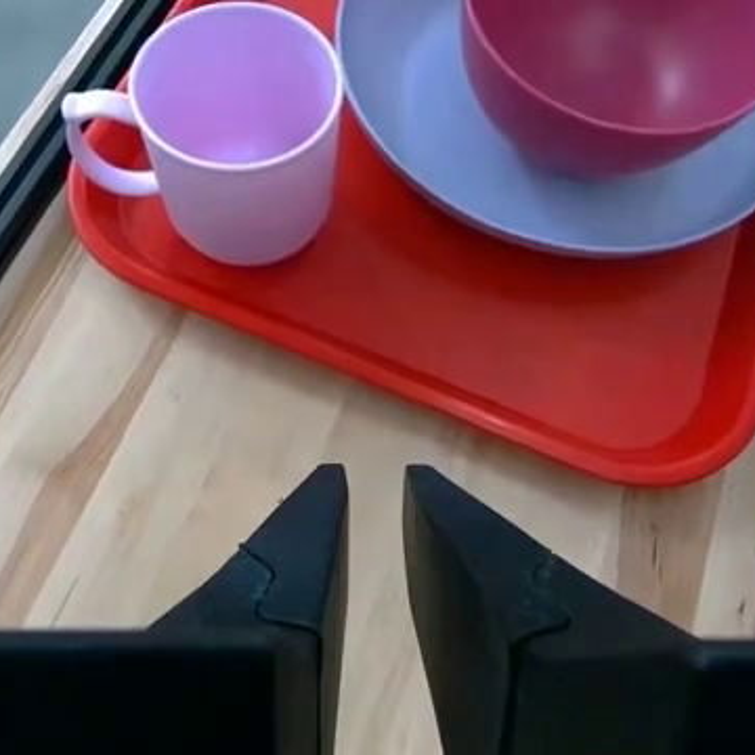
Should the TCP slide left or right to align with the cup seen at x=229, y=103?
The answer is left.
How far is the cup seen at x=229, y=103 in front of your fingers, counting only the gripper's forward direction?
Something like 246 millimetres.
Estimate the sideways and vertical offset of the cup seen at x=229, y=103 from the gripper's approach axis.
It's 54 millimetres to the left and 70 millimetres up in the gripper's frame.
